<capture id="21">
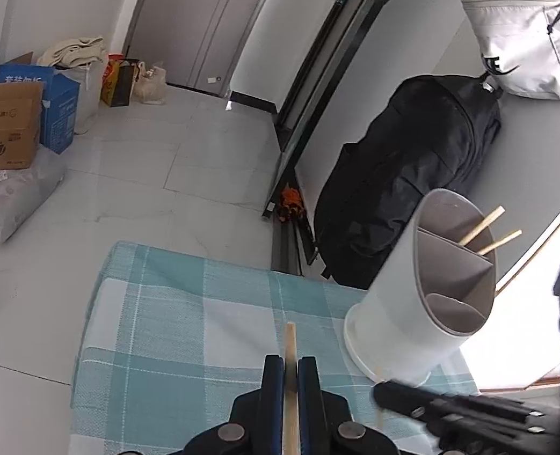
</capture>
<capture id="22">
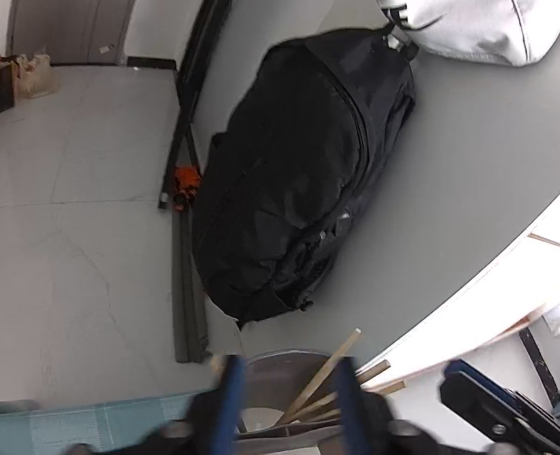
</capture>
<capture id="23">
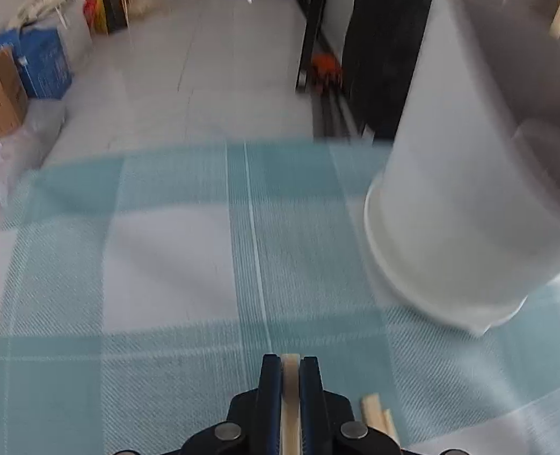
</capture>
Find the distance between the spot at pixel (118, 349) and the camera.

13.9 cm

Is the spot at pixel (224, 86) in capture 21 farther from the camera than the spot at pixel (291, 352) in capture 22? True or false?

true

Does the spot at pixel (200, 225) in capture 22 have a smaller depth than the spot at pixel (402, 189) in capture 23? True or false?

false

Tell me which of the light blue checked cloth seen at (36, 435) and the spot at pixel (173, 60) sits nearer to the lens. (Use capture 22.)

the light blue checked cloth seen at (36, 435)

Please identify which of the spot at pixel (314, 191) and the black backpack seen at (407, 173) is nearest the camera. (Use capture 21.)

the black backpack seen at (407, 173)

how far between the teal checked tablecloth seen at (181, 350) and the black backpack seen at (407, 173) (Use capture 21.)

43.1 cm

